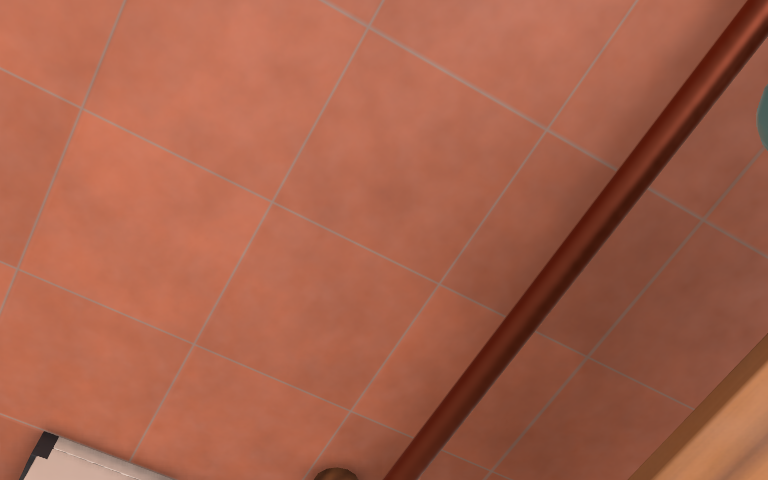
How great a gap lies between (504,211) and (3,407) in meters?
0.928

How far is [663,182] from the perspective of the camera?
1123mm

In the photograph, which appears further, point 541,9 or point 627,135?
point 627,135

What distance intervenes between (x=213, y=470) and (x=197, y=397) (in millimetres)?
172

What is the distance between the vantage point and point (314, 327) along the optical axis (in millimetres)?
1228

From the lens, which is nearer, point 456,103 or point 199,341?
point 456,103

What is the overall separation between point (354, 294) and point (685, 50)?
613 mm

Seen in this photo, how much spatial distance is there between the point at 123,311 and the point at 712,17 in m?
0.992

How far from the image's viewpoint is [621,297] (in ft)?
3.989

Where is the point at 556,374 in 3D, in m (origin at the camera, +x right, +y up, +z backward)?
(0.301, -0.235, -1.285)

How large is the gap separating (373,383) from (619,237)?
481 mm

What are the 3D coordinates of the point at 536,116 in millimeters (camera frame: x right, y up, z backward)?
(222, 179, -1070)

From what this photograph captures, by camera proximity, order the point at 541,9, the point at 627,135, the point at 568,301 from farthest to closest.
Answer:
the point at 568,301 → the point at 627,135 → the point at 541,9

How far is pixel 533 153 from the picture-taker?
3.596ft

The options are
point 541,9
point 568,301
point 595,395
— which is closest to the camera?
point 541,9

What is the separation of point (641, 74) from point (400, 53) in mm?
344

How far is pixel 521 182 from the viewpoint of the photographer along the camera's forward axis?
1.117m

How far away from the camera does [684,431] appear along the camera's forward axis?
0.357 metres

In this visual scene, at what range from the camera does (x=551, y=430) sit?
1.343 metres

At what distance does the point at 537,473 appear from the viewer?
1390 millimetres

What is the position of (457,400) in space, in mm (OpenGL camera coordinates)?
(105, -230, -1056)

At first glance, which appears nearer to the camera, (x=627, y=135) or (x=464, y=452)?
(x=627, y=135)

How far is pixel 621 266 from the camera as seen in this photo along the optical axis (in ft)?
3.900
